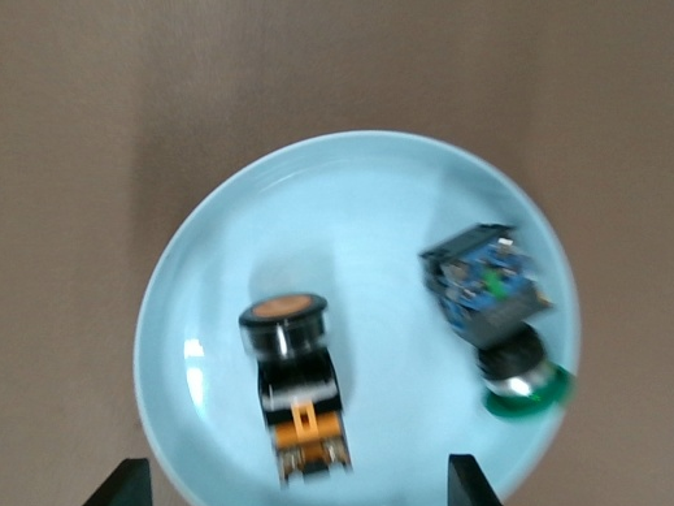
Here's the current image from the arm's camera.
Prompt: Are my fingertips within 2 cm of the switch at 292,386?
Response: No.

